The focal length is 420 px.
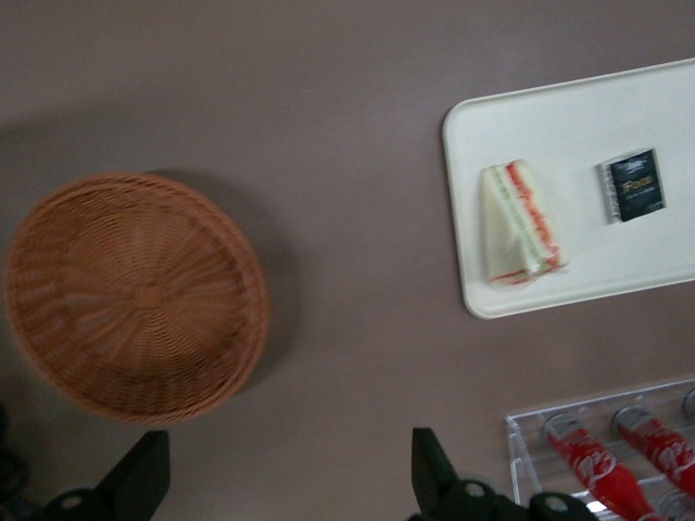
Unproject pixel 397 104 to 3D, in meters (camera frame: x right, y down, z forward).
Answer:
(0.055, -0.186, 0.484)

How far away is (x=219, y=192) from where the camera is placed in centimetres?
49.8

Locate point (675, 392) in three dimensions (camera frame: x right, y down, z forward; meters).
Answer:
(0.448, 0.174, 0.576)

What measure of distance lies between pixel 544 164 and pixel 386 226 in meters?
0.204

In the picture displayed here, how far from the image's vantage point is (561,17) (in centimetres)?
47.1

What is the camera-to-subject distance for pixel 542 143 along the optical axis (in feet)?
1.637

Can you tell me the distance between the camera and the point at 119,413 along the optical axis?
19.58 inches

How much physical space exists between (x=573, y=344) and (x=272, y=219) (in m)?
0.425

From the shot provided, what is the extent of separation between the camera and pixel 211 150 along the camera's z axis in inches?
19.17

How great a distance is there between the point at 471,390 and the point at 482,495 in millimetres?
495

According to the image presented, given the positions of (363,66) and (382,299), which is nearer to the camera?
(363,66)

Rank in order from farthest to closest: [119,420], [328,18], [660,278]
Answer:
[660,278]
[119,420]
[328,18]

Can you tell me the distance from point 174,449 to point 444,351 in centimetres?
38.8

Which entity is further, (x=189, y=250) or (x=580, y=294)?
(x=580, y=294)

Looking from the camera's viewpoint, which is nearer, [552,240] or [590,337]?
[552,240]

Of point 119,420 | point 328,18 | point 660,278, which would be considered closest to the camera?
point 328,18

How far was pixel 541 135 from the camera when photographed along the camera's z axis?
19.56 inches

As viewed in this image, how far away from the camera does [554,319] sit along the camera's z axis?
54.8 centimetres

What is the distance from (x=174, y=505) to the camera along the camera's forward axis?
586 millimetres

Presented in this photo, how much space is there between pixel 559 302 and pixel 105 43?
0.618 metres

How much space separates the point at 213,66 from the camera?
0.468 meters

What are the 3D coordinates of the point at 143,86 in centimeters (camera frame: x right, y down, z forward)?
(-23.2, -20.2, 47.0)

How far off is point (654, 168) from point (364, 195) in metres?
0.341
